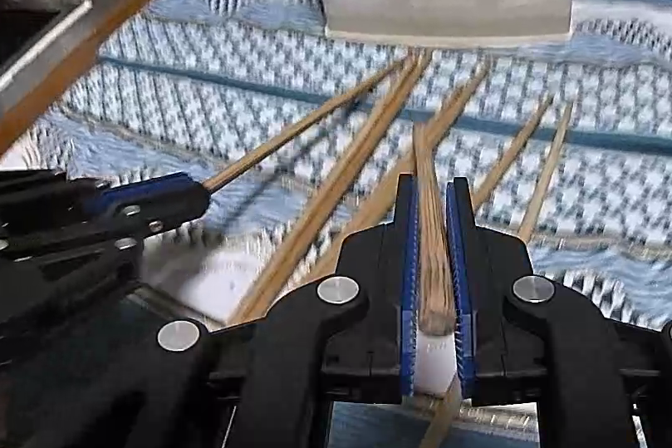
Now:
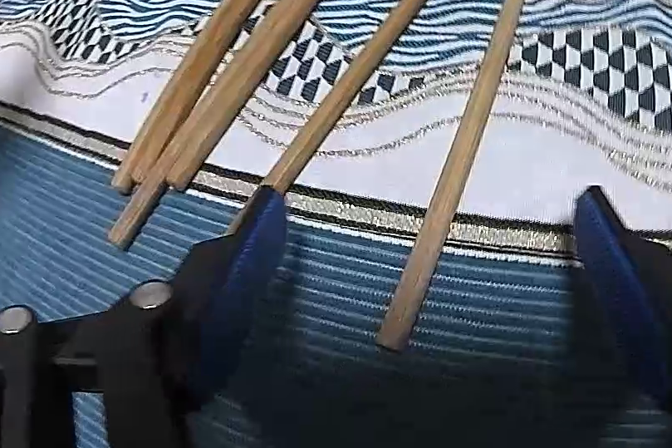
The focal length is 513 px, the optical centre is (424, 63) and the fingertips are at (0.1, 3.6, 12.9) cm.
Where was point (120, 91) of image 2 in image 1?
[210, 276]
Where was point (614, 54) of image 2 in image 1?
[586, 294]
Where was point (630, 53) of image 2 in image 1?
[597, 294]
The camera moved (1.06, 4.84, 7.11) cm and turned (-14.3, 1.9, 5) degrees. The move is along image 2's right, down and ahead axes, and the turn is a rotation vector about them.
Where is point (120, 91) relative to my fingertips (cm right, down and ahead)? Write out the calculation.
Same point in image 1: (210, 276)
Lens distortion: too large to triangulate
Depth by eye ~ 18.2 cm
Right of the camera ~ -12.4 cm
Down from the camera ~ 1.1 cm
Offset = (right, down, depth) - fingertips = (-12.4, 1.1, 18.2) - (0.1, 3.6, 12.9) = (-12.5, -2.5, 5.3) cm
Between the fingers? no
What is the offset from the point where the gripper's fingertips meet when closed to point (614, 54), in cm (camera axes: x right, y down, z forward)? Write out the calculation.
Same point in image 1: (586, 294)
Lens distortion: too large to triangulate
Depth by eye ~ 16.8 cm
Right of the camera ~ 6.5 cm
Down from the camera ~ -0.3 cm
Offset = (right, down, depth) - fingertips = (6.5, -0.3, 16.8) - (0.1, 3.6, 12.9) = (6.4, -3.9, 3.9) cm
Between the fingers? no
